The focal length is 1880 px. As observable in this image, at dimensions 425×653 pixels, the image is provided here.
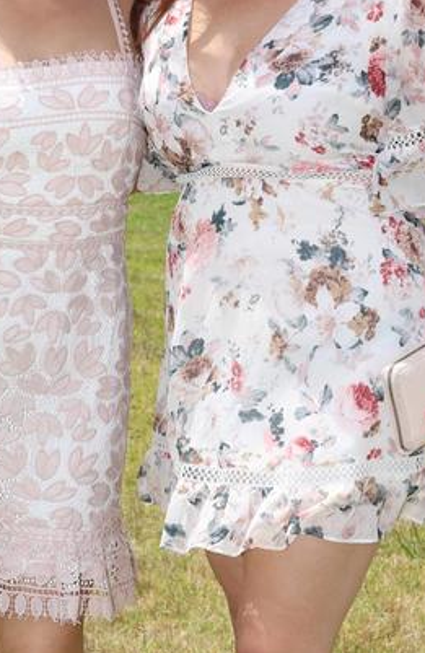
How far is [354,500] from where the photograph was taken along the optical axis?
9.09 ft

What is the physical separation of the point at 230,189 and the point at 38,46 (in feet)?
1.38

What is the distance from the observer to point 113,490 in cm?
311

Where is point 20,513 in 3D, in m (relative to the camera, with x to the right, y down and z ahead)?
(-0.31, 0.30, 3.04)

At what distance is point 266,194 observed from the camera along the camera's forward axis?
281 cm

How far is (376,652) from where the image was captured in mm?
4560

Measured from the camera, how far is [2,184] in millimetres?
2947

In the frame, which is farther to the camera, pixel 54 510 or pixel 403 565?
pixel 403 565

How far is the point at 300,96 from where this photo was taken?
2742 mm

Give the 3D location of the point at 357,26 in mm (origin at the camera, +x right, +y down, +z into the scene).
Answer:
(213, -440, 2762)

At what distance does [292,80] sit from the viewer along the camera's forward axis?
2.76 meters

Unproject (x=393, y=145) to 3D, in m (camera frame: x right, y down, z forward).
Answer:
(0.27, -0.27, 2.81)

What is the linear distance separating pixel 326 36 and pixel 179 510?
74cm

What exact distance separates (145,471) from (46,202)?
0.47 meters

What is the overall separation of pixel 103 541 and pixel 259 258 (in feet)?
1.95

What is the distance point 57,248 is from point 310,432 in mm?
527

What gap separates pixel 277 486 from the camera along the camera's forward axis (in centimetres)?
277

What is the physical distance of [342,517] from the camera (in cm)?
277

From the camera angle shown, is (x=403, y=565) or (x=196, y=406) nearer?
(x=196, y=406)

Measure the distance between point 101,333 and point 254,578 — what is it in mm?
497
